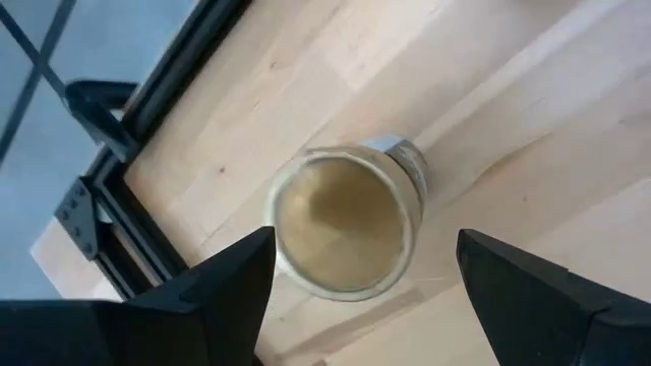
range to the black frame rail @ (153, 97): 10in.
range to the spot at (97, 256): 12in.
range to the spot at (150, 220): 12in.
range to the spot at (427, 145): 8in.
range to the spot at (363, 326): 10in.
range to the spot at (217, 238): 11in.
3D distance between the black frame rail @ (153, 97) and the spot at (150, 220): 5in.
